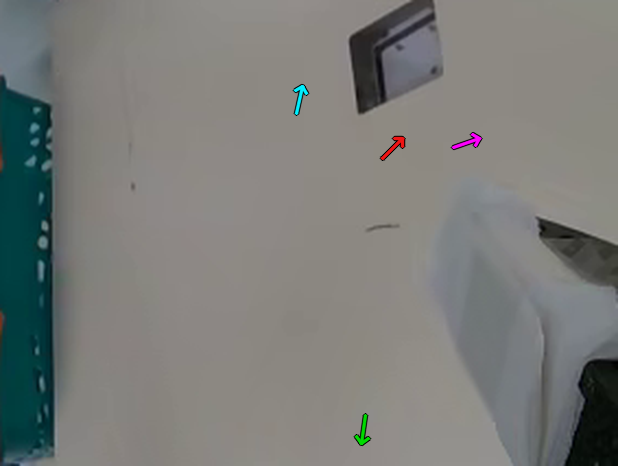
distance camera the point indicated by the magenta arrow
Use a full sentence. The depth of the point indicated by the magenta arrow is 44.7 cm.
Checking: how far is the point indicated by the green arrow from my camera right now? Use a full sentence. Seen from the camera, the point indicated by the green arrow lies at a depth of 47.6 cm.
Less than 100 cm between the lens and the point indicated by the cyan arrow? yes
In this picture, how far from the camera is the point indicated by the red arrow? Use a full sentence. In camera coordinates, the point indicated by the red arrow has a depth of 48.2 cm.
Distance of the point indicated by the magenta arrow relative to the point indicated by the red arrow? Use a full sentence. Going straight from the point indicated by the red arrow to the point indicated by the magenta arrow covers 5.0 cm.
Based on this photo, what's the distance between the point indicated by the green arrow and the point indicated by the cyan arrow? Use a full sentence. The distance of the point indicated by the green arrow from the point indicated by the cyan arrow is about 22.1 cm.
